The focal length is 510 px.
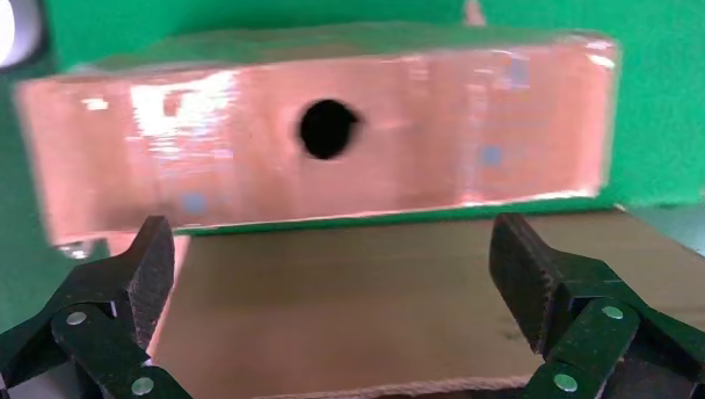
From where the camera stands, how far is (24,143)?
0.39 m

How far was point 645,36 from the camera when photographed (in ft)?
1.34

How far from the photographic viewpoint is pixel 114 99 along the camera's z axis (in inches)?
7.56

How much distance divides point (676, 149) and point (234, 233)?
0.38 meters

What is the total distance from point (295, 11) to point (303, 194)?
0.680 feet

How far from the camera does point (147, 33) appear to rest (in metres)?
0.36

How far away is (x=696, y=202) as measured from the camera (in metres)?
0.47

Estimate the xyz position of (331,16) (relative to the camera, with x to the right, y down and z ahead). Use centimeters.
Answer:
(-1.7, -13.5, 37.5)

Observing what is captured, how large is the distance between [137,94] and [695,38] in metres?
0.42

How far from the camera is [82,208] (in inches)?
8.09

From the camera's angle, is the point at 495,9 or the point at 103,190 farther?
the point at 495,9

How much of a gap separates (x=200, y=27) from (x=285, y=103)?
0.21m

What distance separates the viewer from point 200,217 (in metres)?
0.21

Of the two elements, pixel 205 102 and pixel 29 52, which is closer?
pixel 205 102

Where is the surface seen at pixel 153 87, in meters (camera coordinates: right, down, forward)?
(-0.079, -0.044, 0.192)

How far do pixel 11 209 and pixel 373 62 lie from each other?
1.223 feet

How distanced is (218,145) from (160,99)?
0.03 meters

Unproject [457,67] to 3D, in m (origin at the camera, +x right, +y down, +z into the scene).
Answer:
(0.041, -0.053, 0.207)

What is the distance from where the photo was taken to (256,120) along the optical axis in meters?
0.20

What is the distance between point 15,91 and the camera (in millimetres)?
372

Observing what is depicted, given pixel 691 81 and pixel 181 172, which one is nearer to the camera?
pixel 181 172
